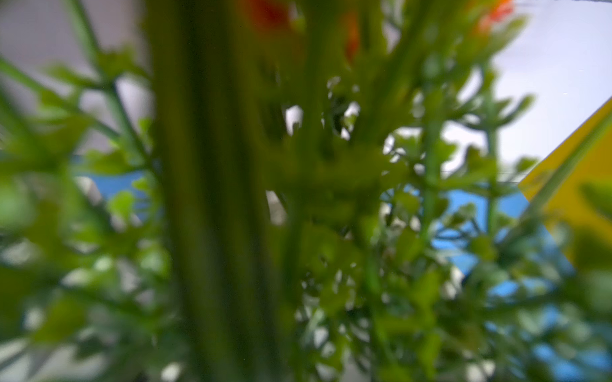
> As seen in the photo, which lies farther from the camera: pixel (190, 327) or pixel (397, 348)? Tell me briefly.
Pixel (397, 348), it's more distant.
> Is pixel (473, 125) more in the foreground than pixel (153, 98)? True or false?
False
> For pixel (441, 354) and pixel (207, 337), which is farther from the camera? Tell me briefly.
It would be pixel (441, 354).
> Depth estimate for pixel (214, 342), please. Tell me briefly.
About 9.1 cm.
